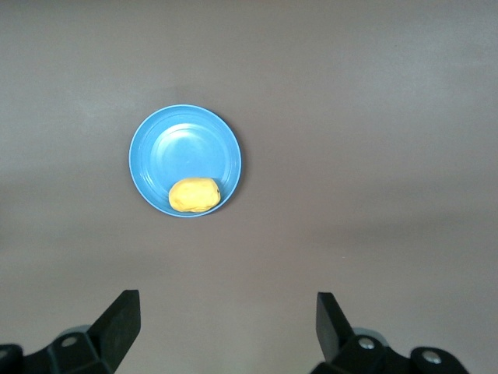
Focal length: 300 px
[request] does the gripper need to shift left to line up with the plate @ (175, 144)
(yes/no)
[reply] yes
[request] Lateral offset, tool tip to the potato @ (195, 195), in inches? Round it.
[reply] left 3 inches
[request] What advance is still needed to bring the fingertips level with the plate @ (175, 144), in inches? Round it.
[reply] 16 inches
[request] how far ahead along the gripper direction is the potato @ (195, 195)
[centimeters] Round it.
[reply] 36 centimeters
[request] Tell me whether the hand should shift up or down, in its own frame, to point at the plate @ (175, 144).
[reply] up
